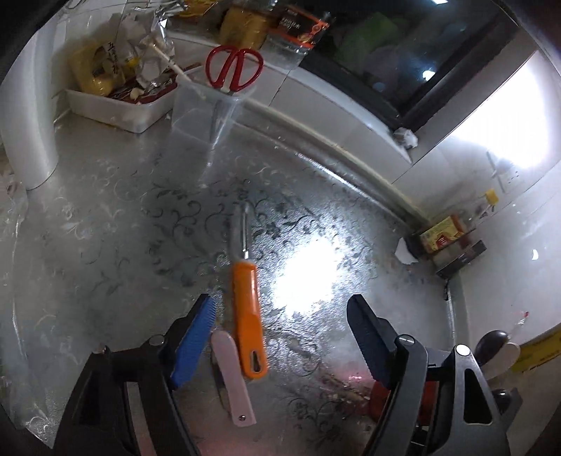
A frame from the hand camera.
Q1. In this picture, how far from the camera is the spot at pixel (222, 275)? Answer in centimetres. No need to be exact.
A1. Roughly 21cm

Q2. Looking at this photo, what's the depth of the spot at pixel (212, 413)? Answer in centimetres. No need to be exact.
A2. Roughly 14cm

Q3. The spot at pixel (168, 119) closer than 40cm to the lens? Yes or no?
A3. Yes

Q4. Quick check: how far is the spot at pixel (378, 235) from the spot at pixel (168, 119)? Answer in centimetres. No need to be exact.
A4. Roughly 42cm

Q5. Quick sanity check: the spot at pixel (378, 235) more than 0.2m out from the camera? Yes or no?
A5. Yes

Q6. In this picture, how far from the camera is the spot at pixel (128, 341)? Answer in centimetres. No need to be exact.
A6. Roughly 14cm

